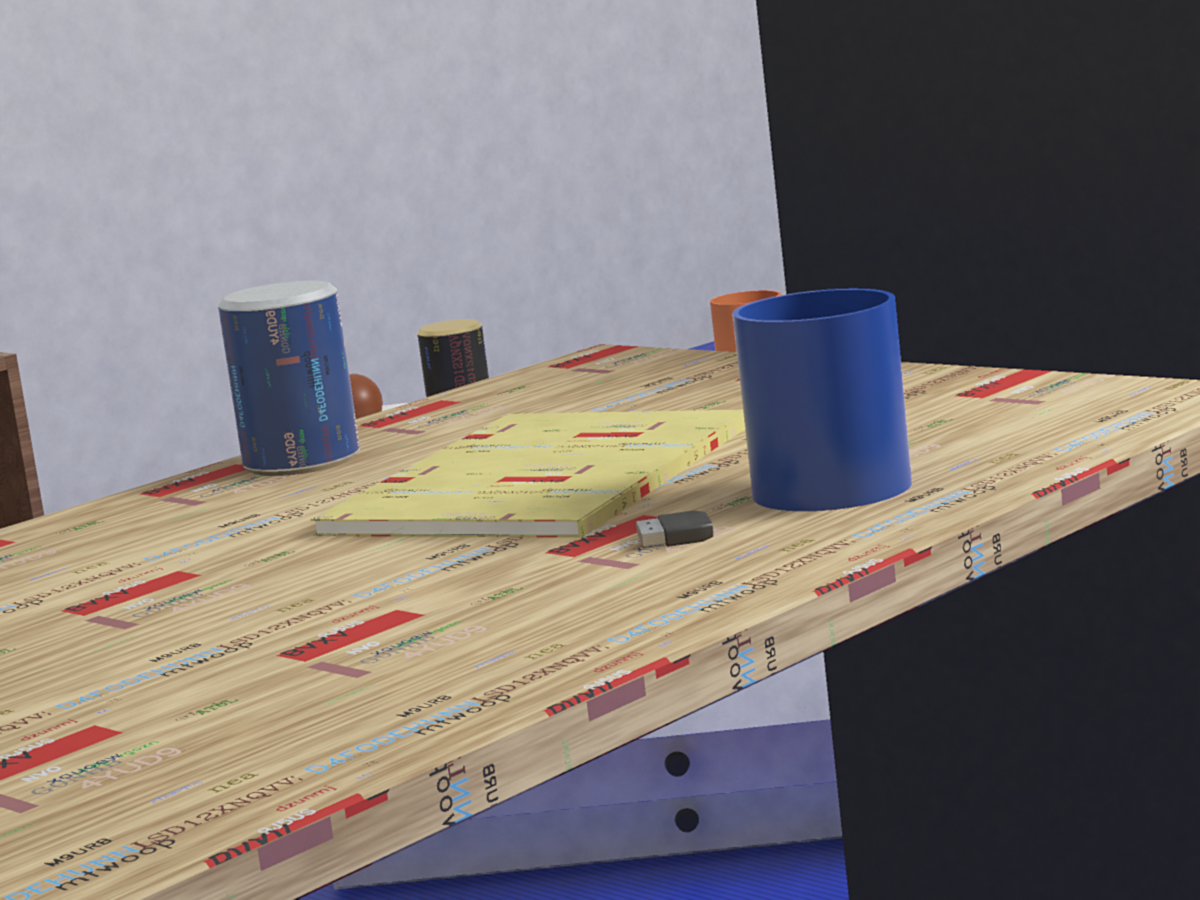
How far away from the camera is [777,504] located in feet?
4.365

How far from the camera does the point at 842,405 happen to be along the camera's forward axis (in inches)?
51.38

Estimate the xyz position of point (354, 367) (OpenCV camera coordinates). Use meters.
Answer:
(-0.507, -0.170, 5.196)

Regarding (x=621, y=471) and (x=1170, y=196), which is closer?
(x=621, y=471)

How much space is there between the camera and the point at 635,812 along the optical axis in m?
2.860

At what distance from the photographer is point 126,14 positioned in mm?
4755

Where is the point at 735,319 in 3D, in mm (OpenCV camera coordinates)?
(72, -69, 1329)

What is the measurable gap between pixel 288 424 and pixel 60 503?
331.2cm

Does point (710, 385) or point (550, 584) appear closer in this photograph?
point (550, 584)

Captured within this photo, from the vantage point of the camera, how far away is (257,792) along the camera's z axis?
100.0cm

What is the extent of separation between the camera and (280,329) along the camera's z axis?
1528 mm

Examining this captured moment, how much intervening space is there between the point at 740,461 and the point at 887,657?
638 millimetres

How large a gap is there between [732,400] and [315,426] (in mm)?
269

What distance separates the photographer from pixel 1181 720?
73.17 inches

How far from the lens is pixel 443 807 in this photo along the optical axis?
3.326ft

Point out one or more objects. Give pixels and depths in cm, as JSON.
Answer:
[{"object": "book", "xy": [534, 475], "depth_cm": 143.2}, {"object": "can", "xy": [289, 377], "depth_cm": 153.5}]

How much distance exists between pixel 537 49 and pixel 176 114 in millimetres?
945

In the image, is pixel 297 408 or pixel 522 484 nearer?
pixel 522 484
